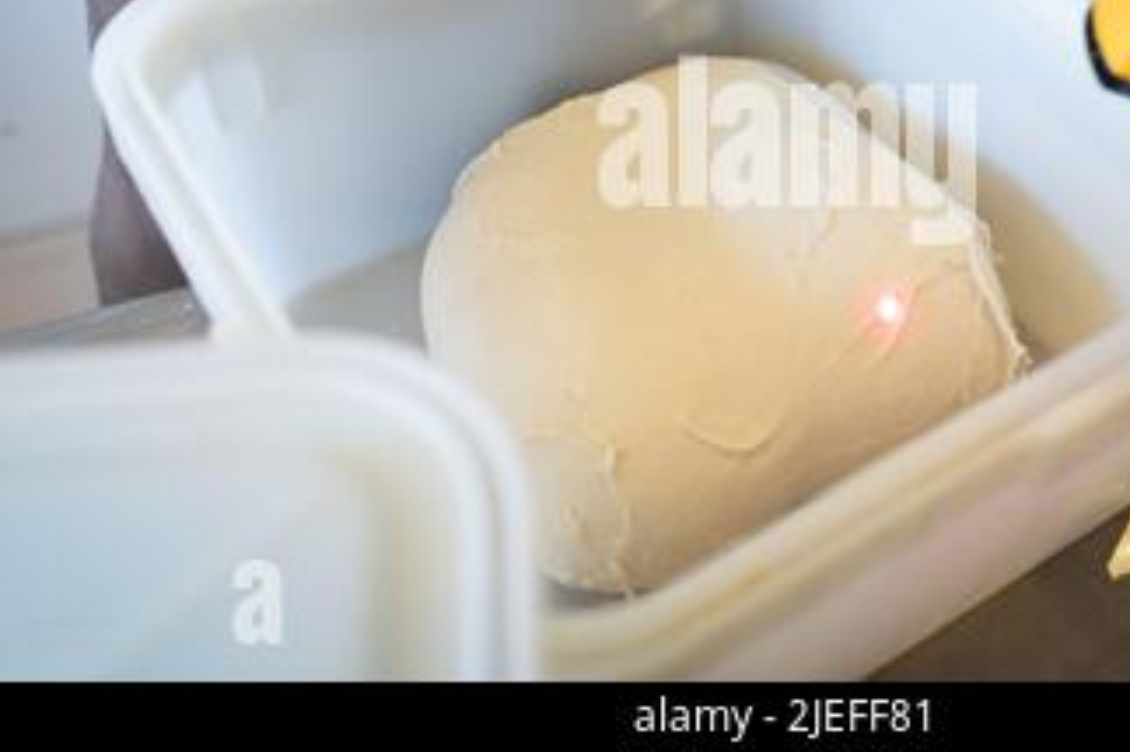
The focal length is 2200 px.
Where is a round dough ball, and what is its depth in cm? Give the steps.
Pixel: (704, 327)
Opposite edges: (432, 334), (1005, 320)
Size in the image = √((1005 - 432)² + (334 - 320)²) = 573 px
True size ≈ 22.1 cm
Distance = focal length · true size / size in the image = 2200 · 22.1 / 573 = 84.9 cm
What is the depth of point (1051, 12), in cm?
85.1
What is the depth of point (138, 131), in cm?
76.4
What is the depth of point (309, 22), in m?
0.851
